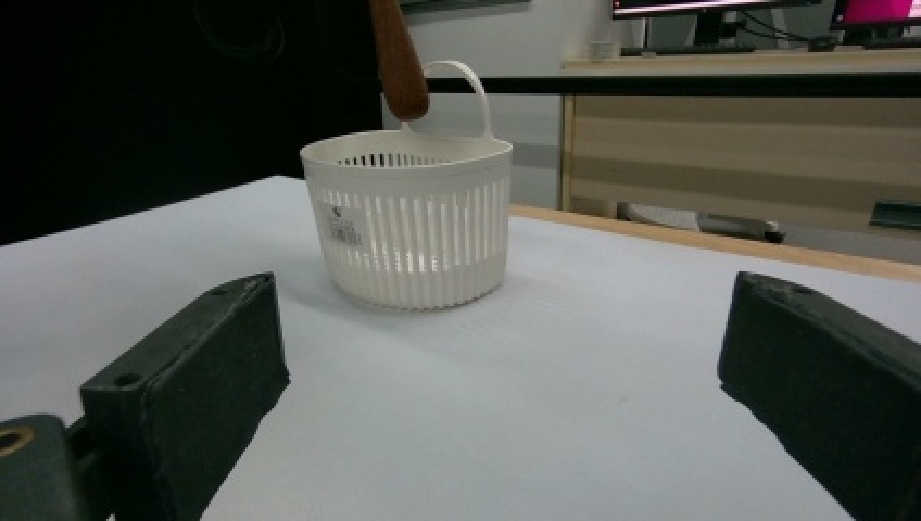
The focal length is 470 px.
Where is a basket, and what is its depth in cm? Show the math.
Pixel: (409, 218)
Endpoints: (315, 213), (508, 169)
Size in pixels = sqrt((508 - 315)**2 + (213 - 169)**2) = 198 px
True size ~ 13.4 cm
Depth = focal length * true size / size in pixels = 470 * 13.4 / 198 = 31.8 cm
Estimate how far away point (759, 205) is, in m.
1.284
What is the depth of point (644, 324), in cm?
29.6
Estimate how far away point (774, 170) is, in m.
1.228
